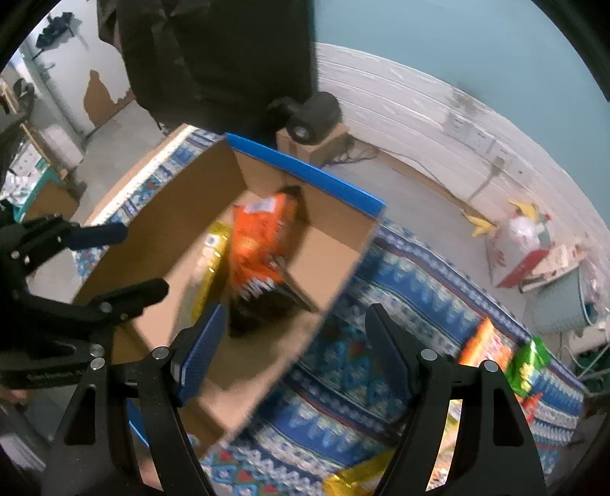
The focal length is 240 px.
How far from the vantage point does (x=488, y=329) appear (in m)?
0.199

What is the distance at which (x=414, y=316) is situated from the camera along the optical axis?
9.59 inches

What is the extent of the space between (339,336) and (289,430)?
122 millimetres

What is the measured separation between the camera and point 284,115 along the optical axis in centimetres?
73.2

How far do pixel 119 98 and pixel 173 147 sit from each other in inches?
83.24

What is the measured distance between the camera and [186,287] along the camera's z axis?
0.260m

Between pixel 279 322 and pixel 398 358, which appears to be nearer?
pixel 398 358

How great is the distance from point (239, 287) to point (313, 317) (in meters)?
0.097

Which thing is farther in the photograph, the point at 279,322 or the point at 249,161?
the point at 249,161

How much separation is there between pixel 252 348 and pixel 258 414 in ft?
0.265

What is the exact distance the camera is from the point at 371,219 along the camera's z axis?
0.222 metres

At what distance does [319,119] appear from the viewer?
0.715 m

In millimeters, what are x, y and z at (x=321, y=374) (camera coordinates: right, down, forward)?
(28, 137, 226)

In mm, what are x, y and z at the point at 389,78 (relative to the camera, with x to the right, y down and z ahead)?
(300, -535, 562)

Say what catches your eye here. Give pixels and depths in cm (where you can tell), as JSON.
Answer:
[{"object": "gold wrapper", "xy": [355, 477]}, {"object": "green packet", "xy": [530, 363]}, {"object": "orange packet", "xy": [484, 347], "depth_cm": 18.9}]

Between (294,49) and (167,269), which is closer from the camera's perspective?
(167,269)

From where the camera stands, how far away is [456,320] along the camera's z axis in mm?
238

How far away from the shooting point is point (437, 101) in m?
0.513
